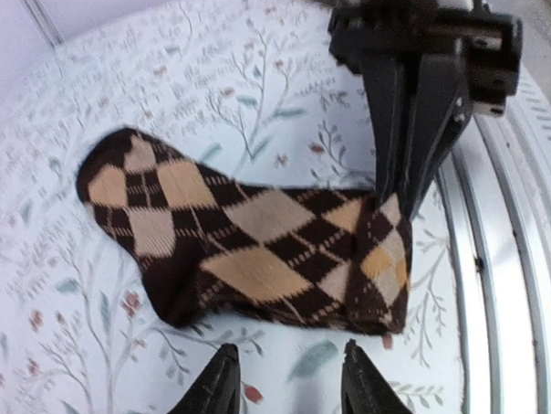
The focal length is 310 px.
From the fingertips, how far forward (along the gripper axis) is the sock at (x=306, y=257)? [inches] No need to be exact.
The remaining forward travel before the fingers are even with the sock is 3 inches.
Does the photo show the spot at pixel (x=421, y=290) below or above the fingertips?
The spot at pixel (x=421, y=290) appears above the fingertips in the photo.
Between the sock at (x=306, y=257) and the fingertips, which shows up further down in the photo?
In the photo, the fingertips appear further down.
